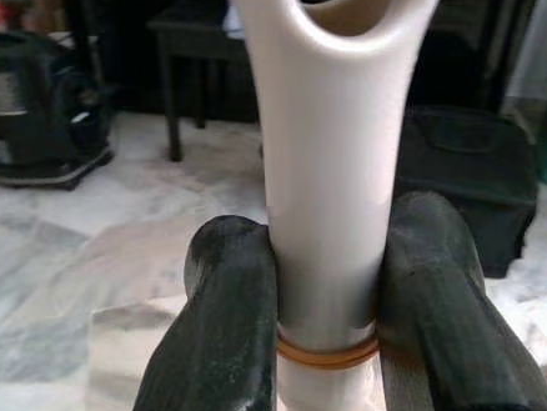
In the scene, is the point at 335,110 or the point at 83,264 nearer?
the point at 335,110

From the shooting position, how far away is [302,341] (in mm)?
92

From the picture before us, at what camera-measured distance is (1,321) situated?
1065 mm

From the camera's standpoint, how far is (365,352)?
97mm

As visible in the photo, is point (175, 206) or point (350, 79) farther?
point (175, 206)

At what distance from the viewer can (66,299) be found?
3.654ft

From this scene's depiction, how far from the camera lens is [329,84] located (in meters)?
0.064

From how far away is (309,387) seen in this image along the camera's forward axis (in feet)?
0.335

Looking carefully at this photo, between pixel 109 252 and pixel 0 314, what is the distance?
0.865 ft

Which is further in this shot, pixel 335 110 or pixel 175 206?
pixel 175 206

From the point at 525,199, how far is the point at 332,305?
109.5cm

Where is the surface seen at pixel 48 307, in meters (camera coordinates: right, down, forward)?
(-0.479, 0.218, 1.093)

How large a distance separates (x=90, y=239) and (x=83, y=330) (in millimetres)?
302

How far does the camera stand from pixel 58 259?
1.222 meters

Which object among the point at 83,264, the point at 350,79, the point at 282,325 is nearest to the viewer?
the point at 350,79

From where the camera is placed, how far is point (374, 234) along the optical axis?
81 mm

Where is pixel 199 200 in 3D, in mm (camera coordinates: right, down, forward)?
(-205, -13, 1430)

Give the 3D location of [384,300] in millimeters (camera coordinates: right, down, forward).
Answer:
(19, 16, 86)

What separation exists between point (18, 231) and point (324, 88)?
1407 mm

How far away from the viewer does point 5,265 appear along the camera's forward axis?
120.6cm

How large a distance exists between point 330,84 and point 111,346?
1044 millimetres

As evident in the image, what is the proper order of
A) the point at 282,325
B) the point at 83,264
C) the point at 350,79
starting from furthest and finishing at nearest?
the point at 83,264
the point at 282,325
the point at 350,79
